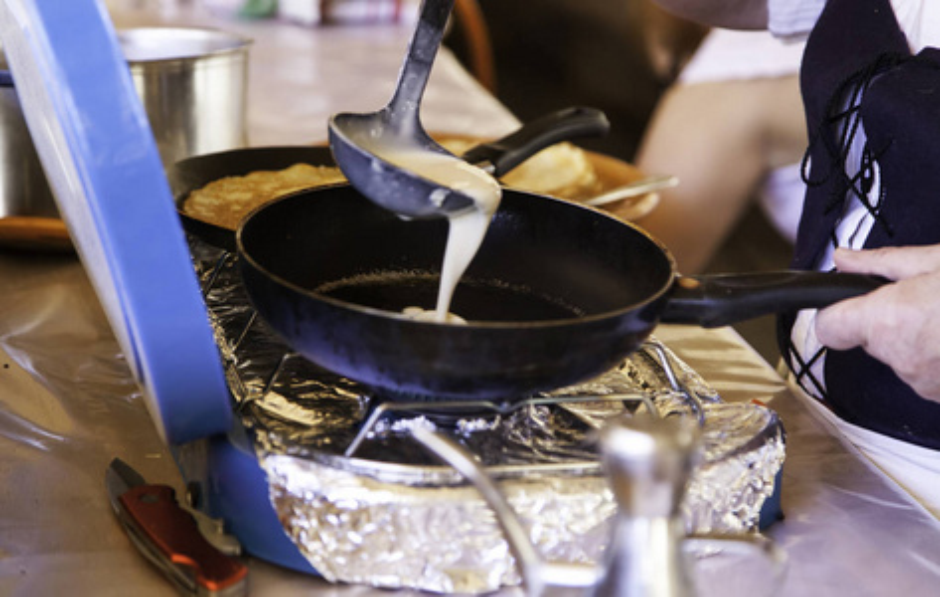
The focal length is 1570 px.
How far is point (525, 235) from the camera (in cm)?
109.3
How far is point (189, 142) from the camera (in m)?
1.339
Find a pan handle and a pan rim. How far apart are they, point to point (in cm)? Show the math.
Pan handle: pixel (760, 295), depth ≈ 93.8 cm
Pan rim: pixel (470, 323), depth ≈ 88.9 cm
Gap across the image ≈ 17.4 cm
Depth gap = 93.8 − 88.9 = 4.9 cm
Straight-line distance = √(gap across the image² + depth gap²) = √(17.4² + 4.9²) = 18.1 cm
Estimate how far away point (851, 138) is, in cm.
117.6
